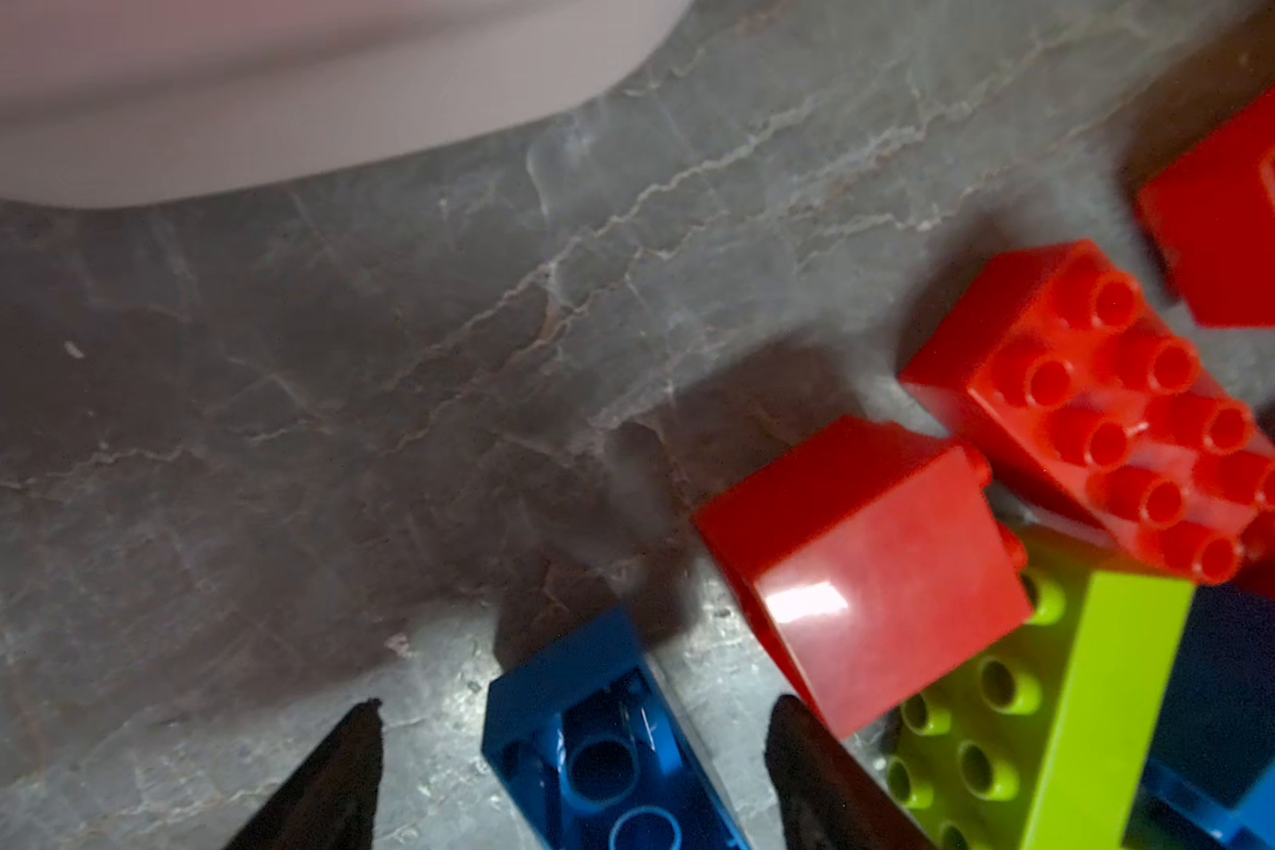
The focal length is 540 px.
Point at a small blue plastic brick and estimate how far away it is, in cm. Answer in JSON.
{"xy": [584, 746], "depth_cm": 9.5}
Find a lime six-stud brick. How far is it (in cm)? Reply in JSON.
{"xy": [1025, 736], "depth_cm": 9.5}
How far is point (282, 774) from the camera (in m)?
0.114
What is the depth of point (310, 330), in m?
0.102
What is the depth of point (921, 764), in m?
0.116
